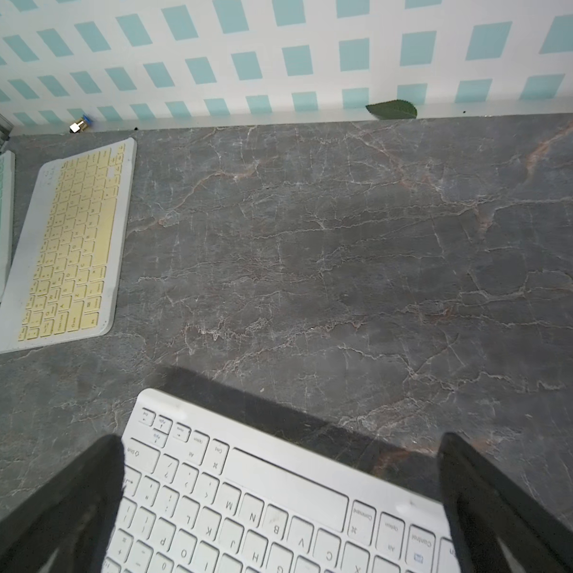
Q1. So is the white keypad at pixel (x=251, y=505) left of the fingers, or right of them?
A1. Left for the white keypad at pixel (x=251, y=505).

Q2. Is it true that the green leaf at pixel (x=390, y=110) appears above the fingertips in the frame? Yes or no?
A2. Yes.

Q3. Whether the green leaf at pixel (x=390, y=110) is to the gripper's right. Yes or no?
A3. yes

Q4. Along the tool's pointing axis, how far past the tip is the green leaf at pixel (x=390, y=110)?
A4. About 13.7 inches, forward only.

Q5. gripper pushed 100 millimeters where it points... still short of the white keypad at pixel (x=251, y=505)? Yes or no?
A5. no

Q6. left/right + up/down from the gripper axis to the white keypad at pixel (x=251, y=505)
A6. The gripper should go 0.8 inches to the left and 5.0 inches down.

